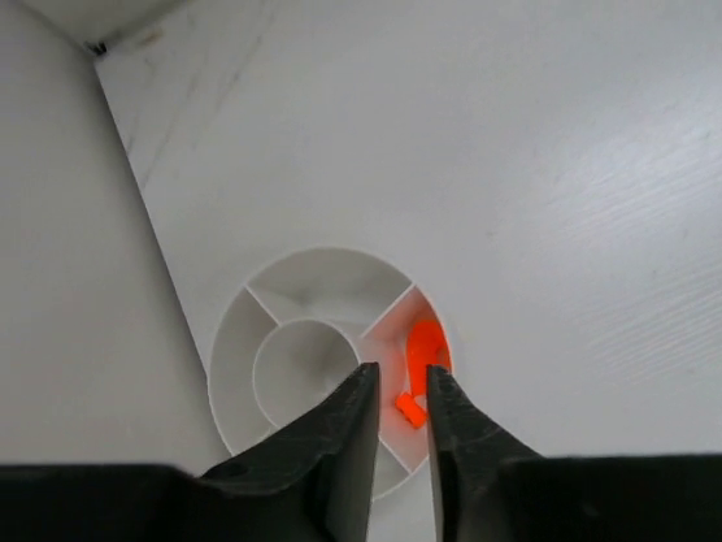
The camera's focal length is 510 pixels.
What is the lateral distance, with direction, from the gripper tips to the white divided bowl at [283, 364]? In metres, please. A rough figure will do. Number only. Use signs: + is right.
-0.07
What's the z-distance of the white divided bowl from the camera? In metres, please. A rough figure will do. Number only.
0.30
